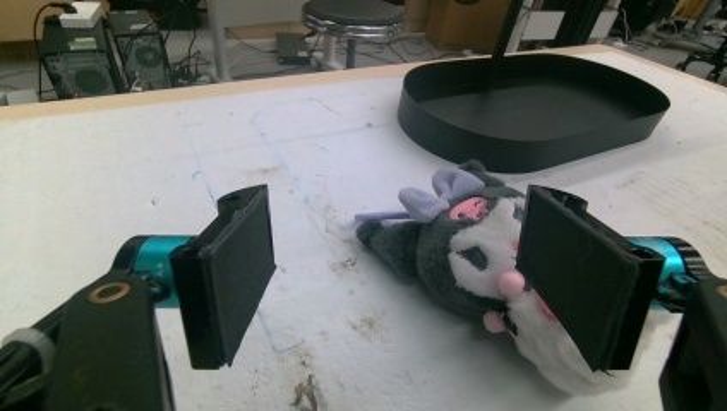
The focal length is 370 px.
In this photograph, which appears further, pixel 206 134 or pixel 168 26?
pixel 168 26

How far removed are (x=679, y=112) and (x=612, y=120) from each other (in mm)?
111

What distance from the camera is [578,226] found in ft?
0.277

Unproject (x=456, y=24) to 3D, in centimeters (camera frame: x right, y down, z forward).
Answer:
(61.2, -118.9, 243.4)

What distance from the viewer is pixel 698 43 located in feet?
10.076

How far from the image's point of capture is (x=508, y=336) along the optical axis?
0.182 meters

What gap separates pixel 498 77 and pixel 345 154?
0.795ft

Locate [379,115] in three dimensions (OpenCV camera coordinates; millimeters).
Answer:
(15, -83, 345)

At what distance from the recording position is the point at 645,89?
398mm

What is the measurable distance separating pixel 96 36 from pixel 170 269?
1.470m

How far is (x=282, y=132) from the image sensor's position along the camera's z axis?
0.303m

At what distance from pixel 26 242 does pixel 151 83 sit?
1430mm

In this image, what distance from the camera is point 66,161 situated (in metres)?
0.248

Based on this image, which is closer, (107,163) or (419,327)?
(419,327)

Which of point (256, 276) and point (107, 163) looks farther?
point (107, 163)

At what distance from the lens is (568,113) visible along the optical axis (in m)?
0.391

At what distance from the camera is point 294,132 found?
0.305 metres
